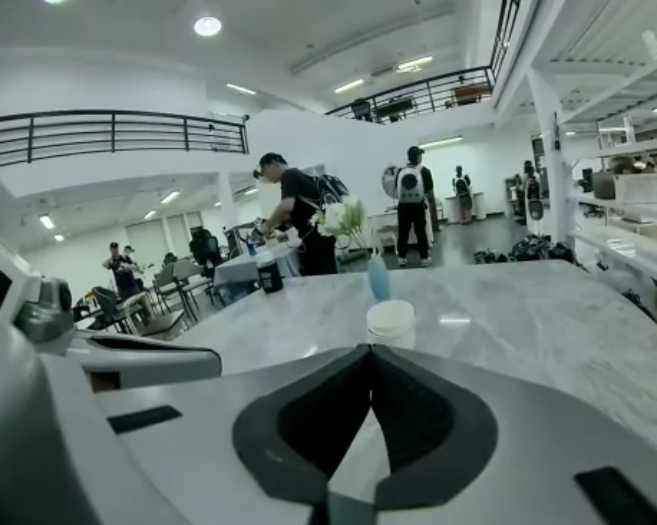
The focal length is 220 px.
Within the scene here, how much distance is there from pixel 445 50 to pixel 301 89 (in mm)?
4222

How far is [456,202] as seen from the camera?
14.680 ft

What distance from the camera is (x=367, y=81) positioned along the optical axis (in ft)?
15.268

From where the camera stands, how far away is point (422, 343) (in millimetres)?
371

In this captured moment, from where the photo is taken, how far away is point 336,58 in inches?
182.49

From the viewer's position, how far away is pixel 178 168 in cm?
368.2

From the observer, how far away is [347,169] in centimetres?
373.7

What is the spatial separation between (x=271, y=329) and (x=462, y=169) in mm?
5507

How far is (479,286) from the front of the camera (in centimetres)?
48.5

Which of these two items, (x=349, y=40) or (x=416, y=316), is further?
(x=349, y=40)

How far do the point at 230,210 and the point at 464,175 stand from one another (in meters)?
5.461

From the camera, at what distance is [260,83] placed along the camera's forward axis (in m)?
4.635

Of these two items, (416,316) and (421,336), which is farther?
(416,316)

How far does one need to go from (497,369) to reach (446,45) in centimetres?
665.9

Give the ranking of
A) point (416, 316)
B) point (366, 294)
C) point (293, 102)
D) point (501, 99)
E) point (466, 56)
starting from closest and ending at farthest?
point (416, 316)
point (366, 294)
point (501, 99)
point (466, 56)
point (293, 102)

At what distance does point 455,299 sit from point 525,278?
0.217m

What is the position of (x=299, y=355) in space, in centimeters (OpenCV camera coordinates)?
(-6.5, 19.2, 44.6)

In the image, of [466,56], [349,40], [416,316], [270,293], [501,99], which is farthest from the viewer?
[349,40]

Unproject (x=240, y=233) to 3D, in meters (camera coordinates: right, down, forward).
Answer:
(-1.735, -0.550, 4.199)

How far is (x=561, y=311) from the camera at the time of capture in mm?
274

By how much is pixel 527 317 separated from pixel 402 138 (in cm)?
396.2

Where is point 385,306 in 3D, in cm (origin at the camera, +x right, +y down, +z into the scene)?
(8.8, 7.1, 33.4)

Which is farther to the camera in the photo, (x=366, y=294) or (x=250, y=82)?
(x=250, y=82)
